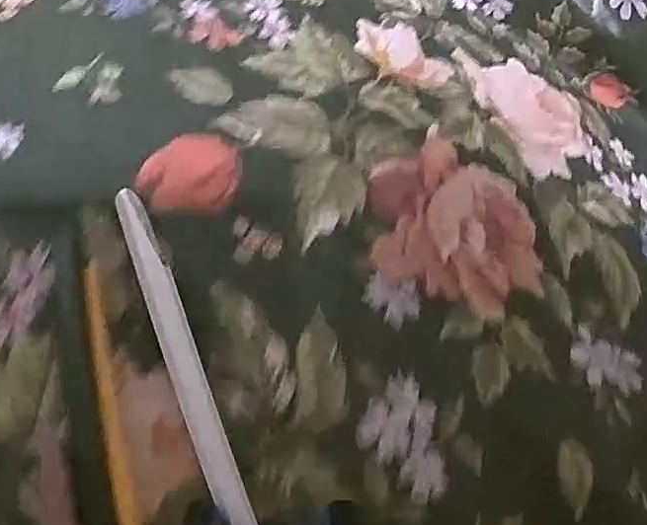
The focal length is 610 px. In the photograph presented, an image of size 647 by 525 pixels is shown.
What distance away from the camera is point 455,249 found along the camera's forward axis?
16.9cm

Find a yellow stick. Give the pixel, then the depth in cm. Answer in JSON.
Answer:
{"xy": [114, 423], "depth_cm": 12.0}

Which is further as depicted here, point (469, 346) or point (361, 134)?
point (361, 134)

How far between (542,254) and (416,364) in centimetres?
6.3

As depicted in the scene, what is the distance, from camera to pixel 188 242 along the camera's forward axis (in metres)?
0.146

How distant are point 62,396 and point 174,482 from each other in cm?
3.1

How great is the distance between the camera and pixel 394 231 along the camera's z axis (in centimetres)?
16.6

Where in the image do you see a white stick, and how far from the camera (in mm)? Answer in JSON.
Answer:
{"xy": [174, 345], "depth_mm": 132}

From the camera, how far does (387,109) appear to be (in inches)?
7.47

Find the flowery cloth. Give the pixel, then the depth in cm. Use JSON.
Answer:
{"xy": [469, 127], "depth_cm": 20.0}

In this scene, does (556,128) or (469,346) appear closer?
(469,346)

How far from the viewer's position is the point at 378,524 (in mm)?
125

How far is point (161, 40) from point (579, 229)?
5.79 inches

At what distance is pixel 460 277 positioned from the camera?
16.5 cm

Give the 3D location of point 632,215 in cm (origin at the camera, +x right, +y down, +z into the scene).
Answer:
(11.8, -2.2, 21.2)

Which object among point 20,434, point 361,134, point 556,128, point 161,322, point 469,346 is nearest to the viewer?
point 20,434

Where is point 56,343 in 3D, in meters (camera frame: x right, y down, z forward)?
(-0.059, 0.017, 0.125)

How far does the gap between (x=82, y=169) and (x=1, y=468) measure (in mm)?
77

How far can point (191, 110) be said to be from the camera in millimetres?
166

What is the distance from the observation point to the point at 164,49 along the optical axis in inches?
6.82
